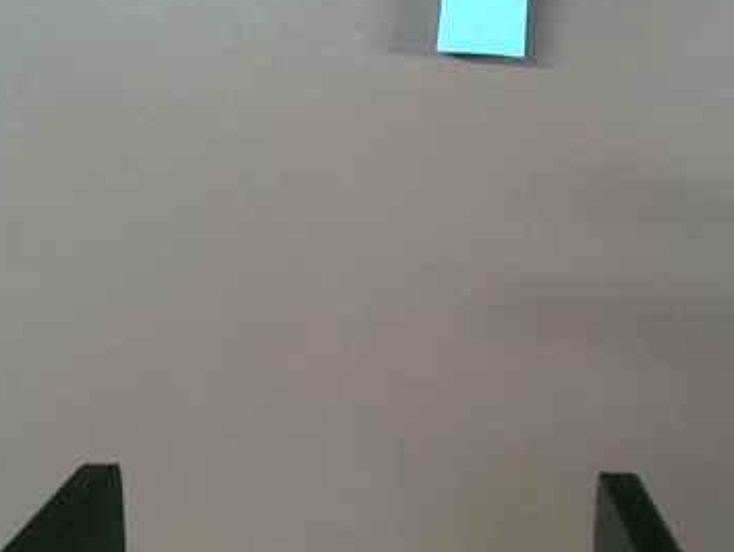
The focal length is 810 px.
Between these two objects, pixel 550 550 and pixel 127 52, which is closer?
pixel 127 52

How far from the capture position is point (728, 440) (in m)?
0.642

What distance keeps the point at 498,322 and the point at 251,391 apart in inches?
8.22

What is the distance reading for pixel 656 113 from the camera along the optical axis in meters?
0.580

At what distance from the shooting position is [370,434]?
2.204 feet

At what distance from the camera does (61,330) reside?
26.53 inches

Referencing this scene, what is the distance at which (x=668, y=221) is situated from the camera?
60.0 cm

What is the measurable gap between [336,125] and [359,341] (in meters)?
0.173

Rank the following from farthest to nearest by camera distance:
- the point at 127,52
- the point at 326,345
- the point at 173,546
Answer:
the point at 173,546
the point at 326,345
the point at 127,52

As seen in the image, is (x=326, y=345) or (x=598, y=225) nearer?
(x=598, y=225)

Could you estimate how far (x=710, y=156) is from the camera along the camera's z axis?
58.5cm

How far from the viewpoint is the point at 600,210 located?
0.604 meters

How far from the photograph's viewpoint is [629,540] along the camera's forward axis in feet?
0.422

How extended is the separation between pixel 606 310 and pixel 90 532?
0.536 m

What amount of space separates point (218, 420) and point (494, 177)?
30.2 centimetres

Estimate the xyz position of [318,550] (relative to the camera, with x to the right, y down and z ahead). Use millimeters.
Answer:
(-40, 233, 706)

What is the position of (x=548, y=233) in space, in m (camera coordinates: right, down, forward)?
(0.140, -0.033, 0.612)

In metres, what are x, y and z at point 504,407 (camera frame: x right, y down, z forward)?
(0.112, 0.105, 0.654)

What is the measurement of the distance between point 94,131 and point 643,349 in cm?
46.2

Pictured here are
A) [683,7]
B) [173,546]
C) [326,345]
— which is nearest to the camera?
[683,7]

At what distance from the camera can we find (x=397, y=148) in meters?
0.607

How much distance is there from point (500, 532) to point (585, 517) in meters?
0.072

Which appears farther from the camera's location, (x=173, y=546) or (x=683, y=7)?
(x=173, y=546)
